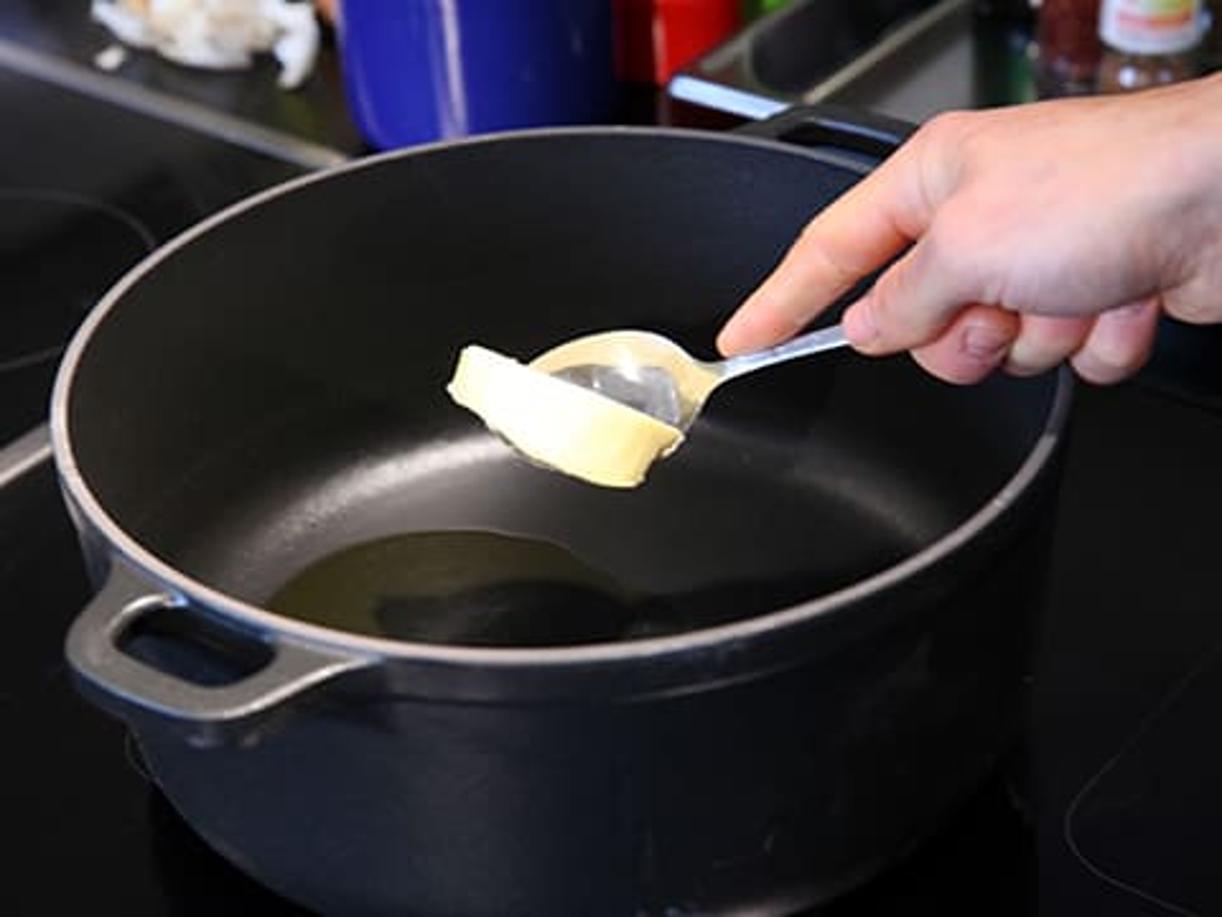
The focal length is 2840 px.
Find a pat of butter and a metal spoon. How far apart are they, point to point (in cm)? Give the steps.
Pat of butter: at (561, 421), depth ~ 82.2 cm
Metal spoon: at (665, 368), depth ~ 87.9 cm
Offset in the image plane ~ 3.6 cm
Depth offset = 87.9 - 82.2 = 5.7 cm
Straight-line distance = sqrt(offset in the image plane**2 + depth offset**2) = sqrt(3.6**2 + 5.7**2) = 6.7 cm
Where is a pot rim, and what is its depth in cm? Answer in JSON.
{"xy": [500, 653], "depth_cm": 68.2}
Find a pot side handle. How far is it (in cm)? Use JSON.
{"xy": [176, 691], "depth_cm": 68.5}
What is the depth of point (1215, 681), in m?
0.85
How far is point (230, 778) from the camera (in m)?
0.73
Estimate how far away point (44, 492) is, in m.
0.95
